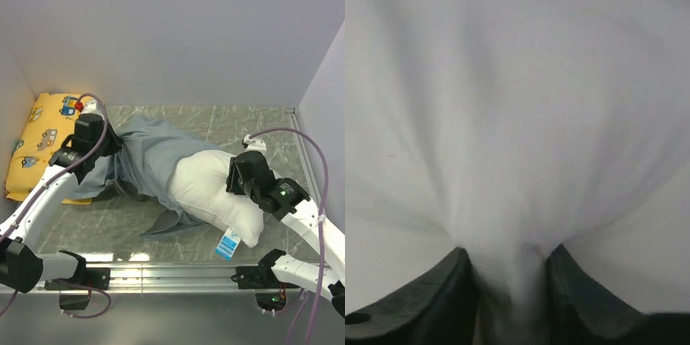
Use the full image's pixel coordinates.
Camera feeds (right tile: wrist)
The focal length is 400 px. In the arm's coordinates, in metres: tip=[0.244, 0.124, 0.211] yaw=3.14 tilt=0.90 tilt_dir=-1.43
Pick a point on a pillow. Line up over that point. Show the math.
Pillow: pixel (518, 109)
Spot straight below the gripper: (511, 247)
Offset right in the picture: about -0.003 m
Offset up in the picture: about 0.058 m
Picture right, in the arm's axes = (cos(yaw), sin(yaw)) = (cos(3.14), sin(3.14)) = (-1.000, 0.002)
Picture up, in the arm's axes = (-sin(yaw), cos(yaw)) = (-0.002, -1.000)
Move = offset right * picture right + offset up * picture up = -0.003 * (-1.000, 0.002) + 0.058 * (-0.002, -1.000) = (0.003, -0.058) m
New position = tip + move = (0.244, 0.124) + (0.003, -0.058) = (0.247, 0.066) m
Length of the move = sqrt(0.003^2 + (-0.058)^2) = 0.058 m
Lined up before the move (within 0.02 m)? 0.058 >= 0.02, so no
